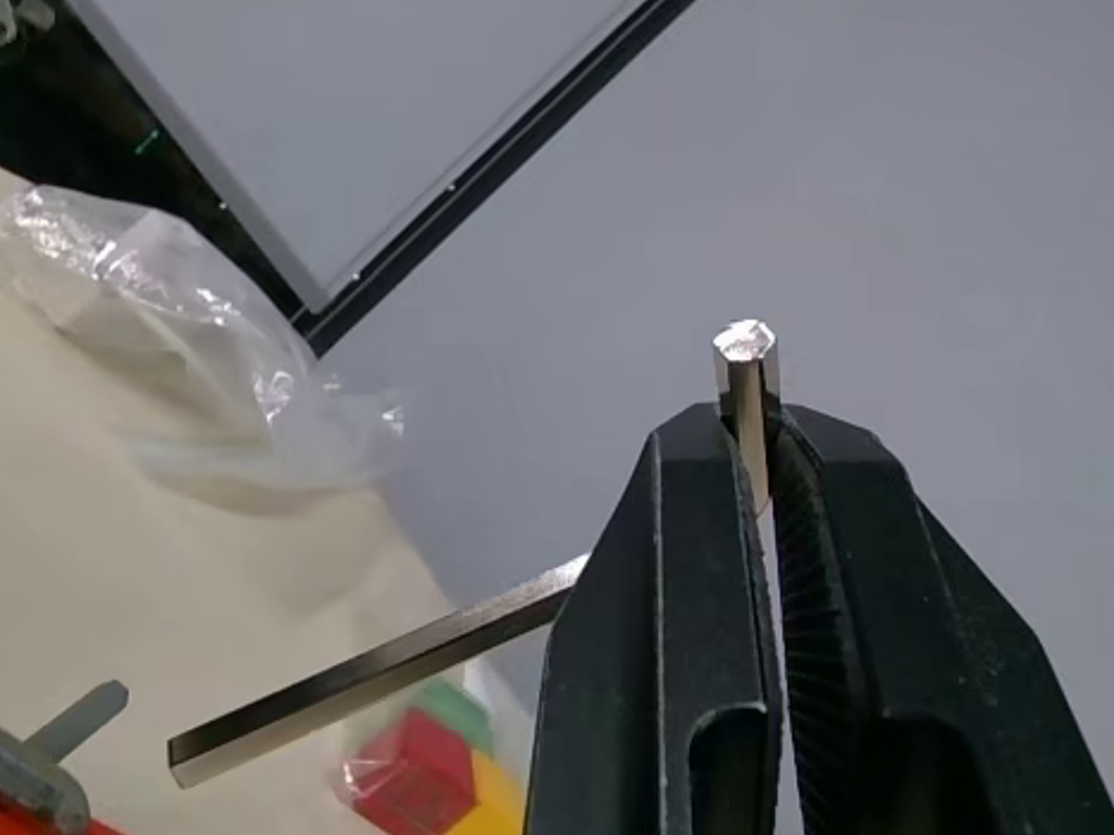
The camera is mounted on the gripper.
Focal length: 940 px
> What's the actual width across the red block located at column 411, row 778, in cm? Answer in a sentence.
The real width of the red block located at column 411, row 778 is roughly 5.1 cm.
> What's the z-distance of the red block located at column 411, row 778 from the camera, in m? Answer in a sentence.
Relative to the camera, the red block located at column 411, row 778 sits at a depth of 0.388 m.
